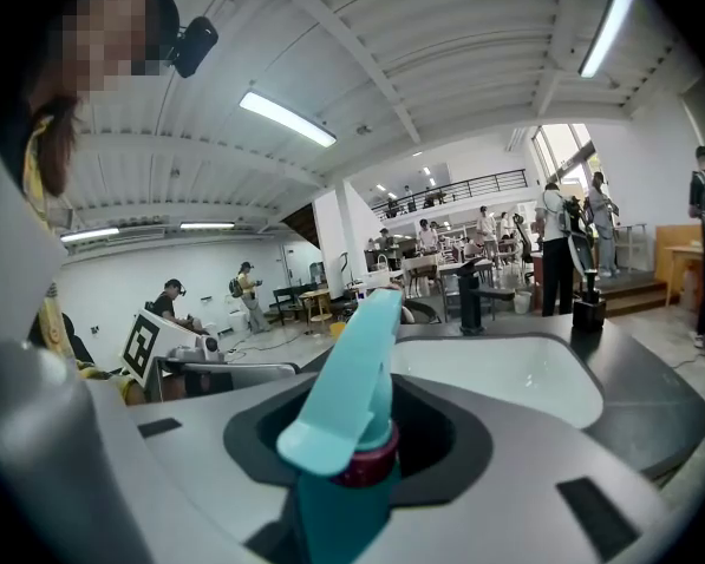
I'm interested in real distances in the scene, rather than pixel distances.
Straight-line distance, point column 301, row 176 to point column 214, row 187: five feet.
Checking point column 304, row 196 against point column 384, row 282, the one with less depth is point column 384, row 282.
Looking at point column 474, row 315 and point column 301, row 176, what sits nearer the lens is point column 474, row 315.
The range from the camera to point column 214, row 187 is eight feet.
The camera sees point column 343, row 158 at a depth of nine feet.
